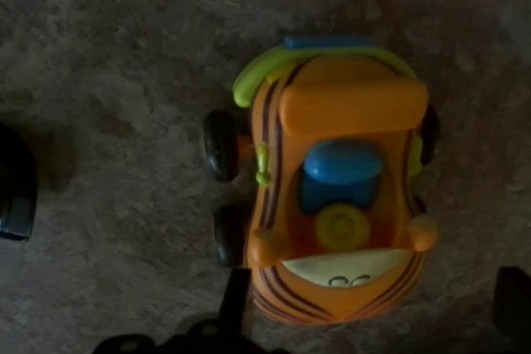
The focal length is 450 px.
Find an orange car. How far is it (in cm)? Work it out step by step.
Position in the image: (333, 235)
Opposite edges: (319, 39), (325, 323)
Size in the image = √((325 - 319)² + (323 - 39)²) = 284 px
True size ≈ 10.7 cm
Distance = focal length × true size / size in the image = 450 × 10.7 / 284 = 17.0 cm
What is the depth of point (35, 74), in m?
0.175
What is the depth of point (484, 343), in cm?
28.2
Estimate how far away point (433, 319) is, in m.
0.266
